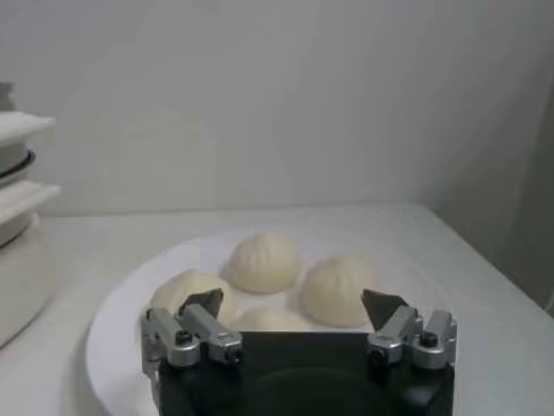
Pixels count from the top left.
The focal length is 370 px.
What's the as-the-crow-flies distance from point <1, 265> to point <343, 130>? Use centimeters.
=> 46.1 cm
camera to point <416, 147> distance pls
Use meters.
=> 0.587 m
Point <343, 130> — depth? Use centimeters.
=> 57.5 cm
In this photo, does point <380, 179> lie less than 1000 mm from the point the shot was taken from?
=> Yes
